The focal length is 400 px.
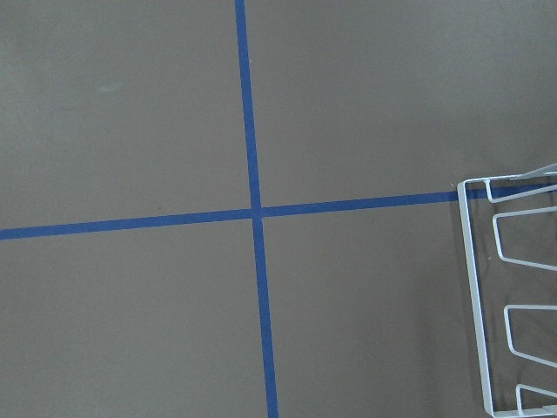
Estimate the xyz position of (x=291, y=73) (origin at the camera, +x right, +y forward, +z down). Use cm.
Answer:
(1.3, 42.9, -14.6)

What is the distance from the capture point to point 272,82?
1.403 feet

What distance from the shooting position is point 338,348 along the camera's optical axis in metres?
0.400

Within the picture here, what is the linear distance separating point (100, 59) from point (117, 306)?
0.850 feet

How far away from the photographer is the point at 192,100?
1.395ft

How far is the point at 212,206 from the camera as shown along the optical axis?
414 millimetres

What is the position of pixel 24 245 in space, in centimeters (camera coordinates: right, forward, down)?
(-25.8, 41.0, 3.5)

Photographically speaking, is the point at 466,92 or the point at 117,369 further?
the point at 466,92

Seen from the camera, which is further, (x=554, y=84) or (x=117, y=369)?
(x=554, y=84)

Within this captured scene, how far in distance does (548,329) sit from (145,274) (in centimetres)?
40.6

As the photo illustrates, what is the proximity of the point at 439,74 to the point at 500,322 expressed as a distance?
0.861 feet

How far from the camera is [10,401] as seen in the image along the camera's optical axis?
1.293 ft

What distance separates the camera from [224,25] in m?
0.434

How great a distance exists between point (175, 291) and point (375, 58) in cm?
32.0

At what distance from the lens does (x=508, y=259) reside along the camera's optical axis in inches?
15.92

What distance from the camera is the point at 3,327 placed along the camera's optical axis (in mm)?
401

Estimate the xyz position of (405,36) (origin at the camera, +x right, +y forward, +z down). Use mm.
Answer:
(136, 433, -187)

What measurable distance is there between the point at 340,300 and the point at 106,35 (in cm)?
37.3

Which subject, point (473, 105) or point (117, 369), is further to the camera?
point (473, 105)

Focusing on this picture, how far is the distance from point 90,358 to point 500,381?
1.326 feet

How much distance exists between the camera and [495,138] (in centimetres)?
42.2
